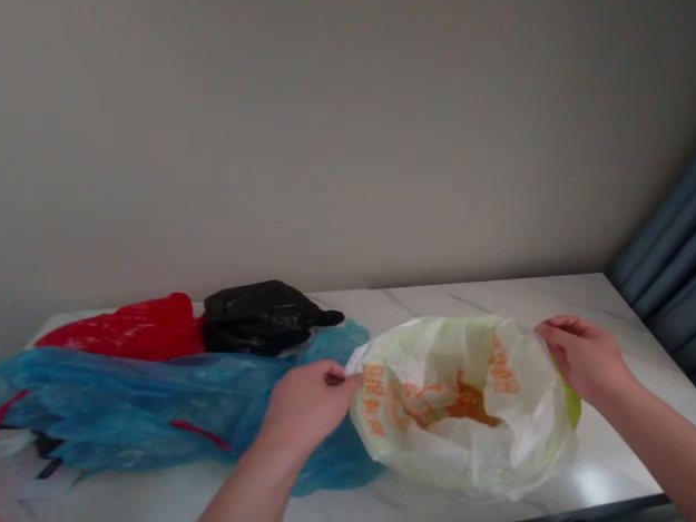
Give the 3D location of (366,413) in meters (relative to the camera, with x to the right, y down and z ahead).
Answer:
(0.014, 0.212, 0.360)

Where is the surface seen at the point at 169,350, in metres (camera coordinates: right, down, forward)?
(-0.268, 0.192, 0.650)

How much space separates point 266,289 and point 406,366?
0.366 m

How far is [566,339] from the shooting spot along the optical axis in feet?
0.994

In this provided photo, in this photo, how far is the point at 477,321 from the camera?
430 mm

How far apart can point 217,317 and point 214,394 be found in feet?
0.583

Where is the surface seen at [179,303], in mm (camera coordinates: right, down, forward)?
(-285, 109, 754)

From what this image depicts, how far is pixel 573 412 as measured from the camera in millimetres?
300

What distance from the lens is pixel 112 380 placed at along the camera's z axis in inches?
20.69

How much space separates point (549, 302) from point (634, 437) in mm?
555

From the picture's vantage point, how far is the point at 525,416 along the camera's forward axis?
28.7 centimetres

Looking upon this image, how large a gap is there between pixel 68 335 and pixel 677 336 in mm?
1056

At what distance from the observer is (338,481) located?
1.415 ft

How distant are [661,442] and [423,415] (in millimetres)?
298

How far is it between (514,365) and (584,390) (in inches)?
3.42

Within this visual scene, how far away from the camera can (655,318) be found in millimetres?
575

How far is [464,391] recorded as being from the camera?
504mm

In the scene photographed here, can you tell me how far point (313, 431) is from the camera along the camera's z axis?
0.986ft
